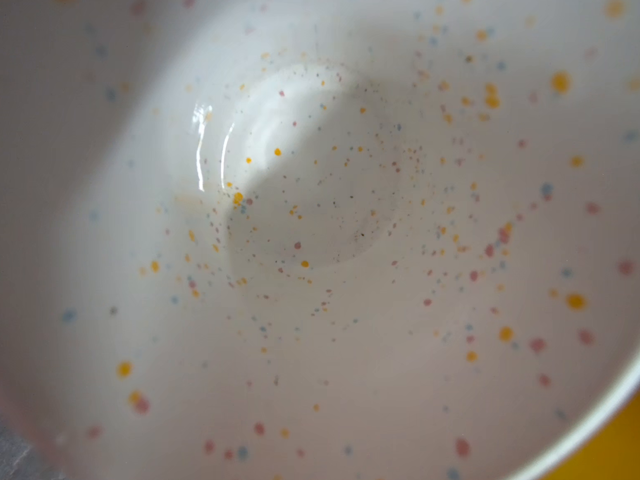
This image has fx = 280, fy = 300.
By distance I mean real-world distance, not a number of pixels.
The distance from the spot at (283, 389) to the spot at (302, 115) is 8.0 cm.
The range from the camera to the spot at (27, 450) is 15.3 cm.
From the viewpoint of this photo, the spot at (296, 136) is 10.1 cm away.
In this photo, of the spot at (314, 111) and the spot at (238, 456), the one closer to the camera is the spot at (238, 456).
